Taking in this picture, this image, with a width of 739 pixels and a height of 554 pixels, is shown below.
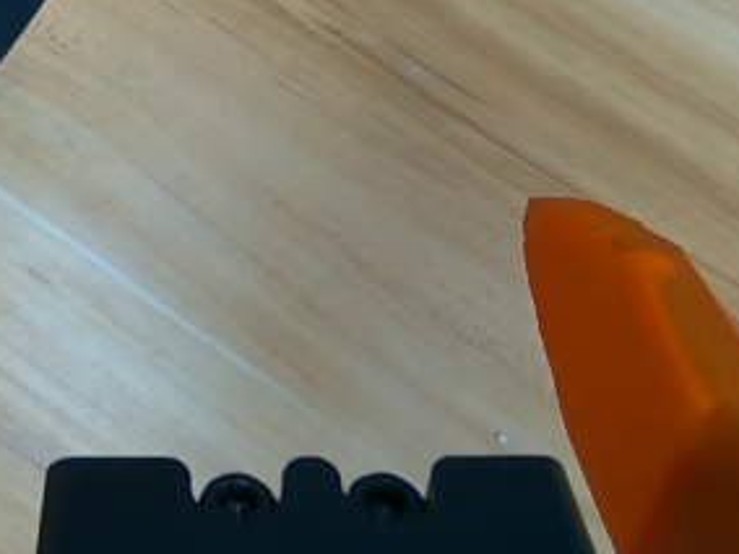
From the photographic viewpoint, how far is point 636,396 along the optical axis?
0.419 ft

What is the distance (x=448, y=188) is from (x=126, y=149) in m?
0.097

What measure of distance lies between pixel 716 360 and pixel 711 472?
12mm

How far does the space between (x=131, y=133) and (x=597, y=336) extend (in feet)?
0.642

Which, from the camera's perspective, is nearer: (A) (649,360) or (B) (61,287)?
(A) (649,360)

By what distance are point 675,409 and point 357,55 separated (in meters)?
0.206

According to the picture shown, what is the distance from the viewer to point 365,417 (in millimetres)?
312

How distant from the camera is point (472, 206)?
0.311 metres

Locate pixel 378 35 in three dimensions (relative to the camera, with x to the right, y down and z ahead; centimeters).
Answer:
(0.2, -7.2, 30.5)

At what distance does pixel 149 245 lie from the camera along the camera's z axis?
11.83 inches

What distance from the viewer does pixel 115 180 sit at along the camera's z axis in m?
0.298

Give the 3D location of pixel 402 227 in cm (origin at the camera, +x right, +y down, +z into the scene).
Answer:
(0.9, -1.5, 30.9)

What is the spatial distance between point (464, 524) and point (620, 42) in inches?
10.03

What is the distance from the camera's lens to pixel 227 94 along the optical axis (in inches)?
11.83

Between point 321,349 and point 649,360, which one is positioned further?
point 321,349

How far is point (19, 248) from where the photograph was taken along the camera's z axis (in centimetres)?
29.6

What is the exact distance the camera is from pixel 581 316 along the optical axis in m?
0.140

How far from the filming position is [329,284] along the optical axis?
0.308 meters

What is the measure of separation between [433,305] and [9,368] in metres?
0.128

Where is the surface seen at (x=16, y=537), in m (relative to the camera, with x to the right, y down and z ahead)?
(-0.106, 0.078, 0.301)
